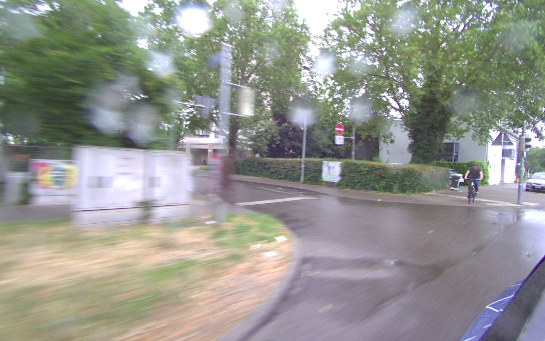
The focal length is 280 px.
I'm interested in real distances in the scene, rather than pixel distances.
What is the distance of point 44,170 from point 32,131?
111 centimetres

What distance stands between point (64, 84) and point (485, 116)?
2584 centimetres

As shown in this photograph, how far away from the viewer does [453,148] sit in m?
26.8

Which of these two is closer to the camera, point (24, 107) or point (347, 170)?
point (24, 107)

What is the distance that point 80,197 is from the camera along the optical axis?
4806mm

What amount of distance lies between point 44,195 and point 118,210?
9.23ft

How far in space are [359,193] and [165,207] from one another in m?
10.4

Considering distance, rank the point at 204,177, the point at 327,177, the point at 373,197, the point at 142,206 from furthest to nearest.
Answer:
the point at 204,177
the point at 327,177
the point at 373,197
the point at 142,206

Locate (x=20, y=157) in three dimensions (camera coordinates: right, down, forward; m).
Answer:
(-5.89, -0.23, 6.70)

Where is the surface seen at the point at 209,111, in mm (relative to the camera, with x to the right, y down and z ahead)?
(-2087, -1864, 9819)

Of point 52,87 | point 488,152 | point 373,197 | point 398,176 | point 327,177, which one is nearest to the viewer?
point 52,87

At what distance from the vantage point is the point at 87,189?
4.90m

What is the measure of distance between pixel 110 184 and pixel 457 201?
1315 cm

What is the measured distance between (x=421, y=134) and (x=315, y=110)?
12.5 meters

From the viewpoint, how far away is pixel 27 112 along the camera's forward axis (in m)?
6.75

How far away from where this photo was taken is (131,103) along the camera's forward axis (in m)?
8.84

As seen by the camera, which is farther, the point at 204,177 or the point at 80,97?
the point at 204,177

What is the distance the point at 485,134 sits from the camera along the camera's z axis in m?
21.8

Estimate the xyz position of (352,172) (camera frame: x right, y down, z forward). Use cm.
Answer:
(461, 29, 1545)

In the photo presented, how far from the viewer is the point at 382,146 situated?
33.5 meters

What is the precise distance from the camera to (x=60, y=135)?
7041mm

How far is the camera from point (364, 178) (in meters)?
15.0

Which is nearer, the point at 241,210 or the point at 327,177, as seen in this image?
the point at 241,210
